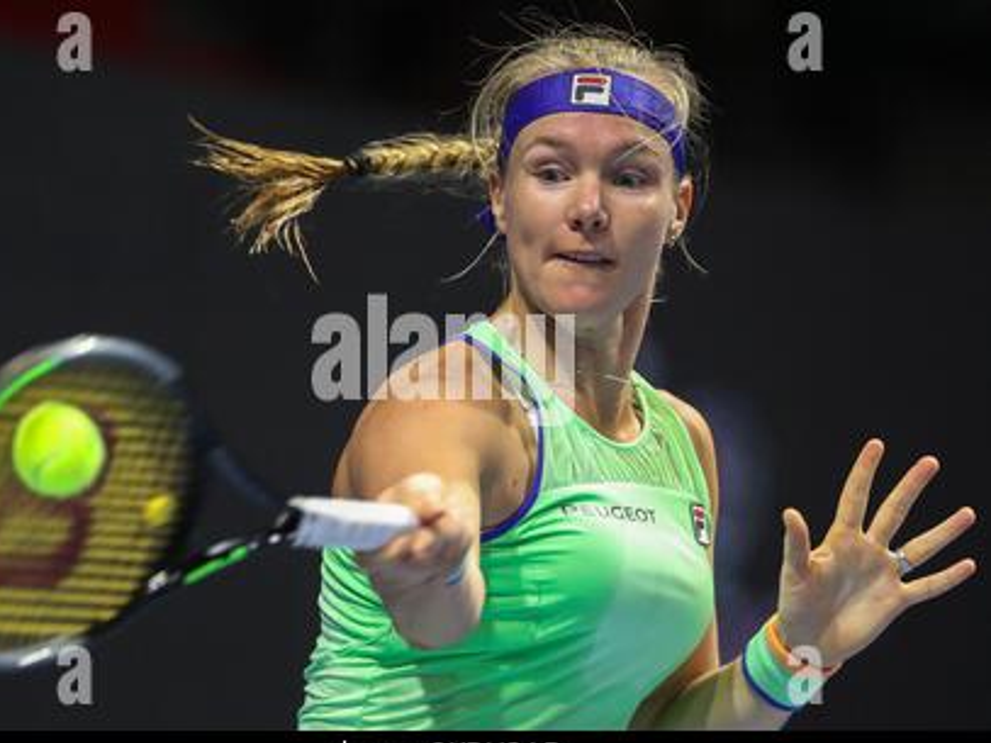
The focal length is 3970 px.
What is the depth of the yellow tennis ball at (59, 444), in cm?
424.2
